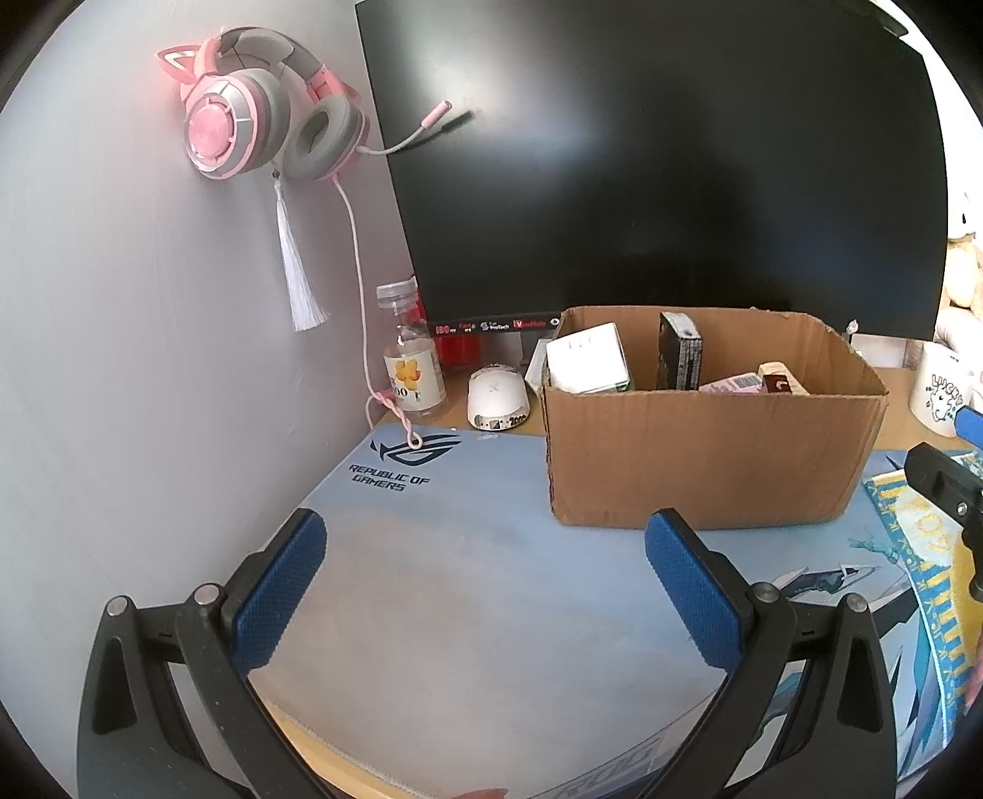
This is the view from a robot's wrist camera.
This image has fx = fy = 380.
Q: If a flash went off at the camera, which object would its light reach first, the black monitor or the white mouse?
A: the black monitor
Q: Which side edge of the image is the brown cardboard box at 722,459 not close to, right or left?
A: left
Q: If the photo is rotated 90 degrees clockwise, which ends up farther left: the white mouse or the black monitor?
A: the white mouse
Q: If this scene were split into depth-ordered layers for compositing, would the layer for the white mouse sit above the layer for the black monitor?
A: no
